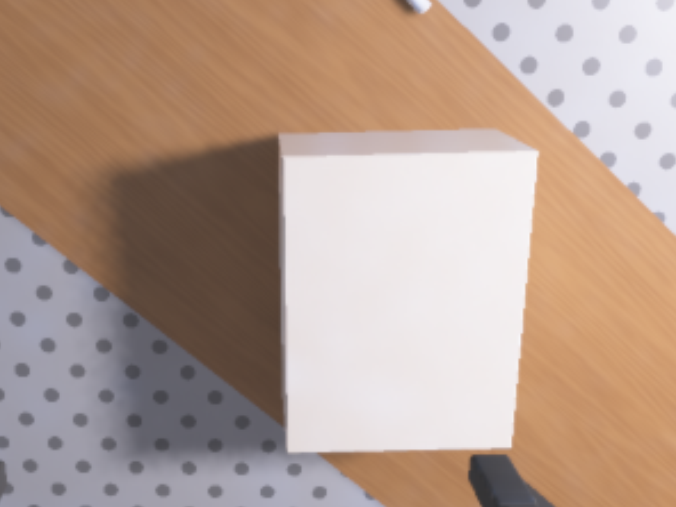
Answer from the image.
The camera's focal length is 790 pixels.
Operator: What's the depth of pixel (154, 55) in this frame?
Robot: About 0.408 meters
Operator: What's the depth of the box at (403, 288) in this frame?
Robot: About 0.387 meters
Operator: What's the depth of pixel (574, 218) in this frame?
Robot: About 0.459 meters
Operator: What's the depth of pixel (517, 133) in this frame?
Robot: About 0.441 meters
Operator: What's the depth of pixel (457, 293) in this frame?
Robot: About 0.390 meters
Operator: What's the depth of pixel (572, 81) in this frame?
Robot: About 0.437 meters
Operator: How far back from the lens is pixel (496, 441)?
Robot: About 0.417 meters
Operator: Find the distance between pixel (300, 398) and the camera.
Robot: About 0.399 meters
